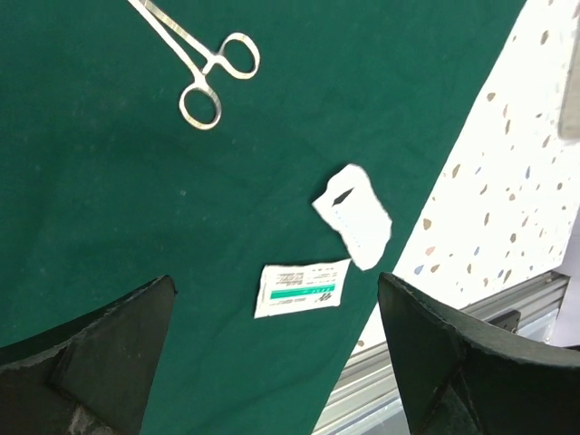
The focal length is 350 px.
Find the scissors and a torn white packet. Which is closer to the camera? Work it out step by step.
Scissors: at (220, 59), depth ≈ 22.2 cm
Torn white packet: at (349, 206), depth ≈ 30.1 cm
Comparison: 22.2 < 30.1
Closer: scissors
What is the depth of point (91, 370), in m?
0.086
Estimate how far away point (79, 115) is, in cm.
18.9
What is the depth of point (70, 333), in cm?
8.6
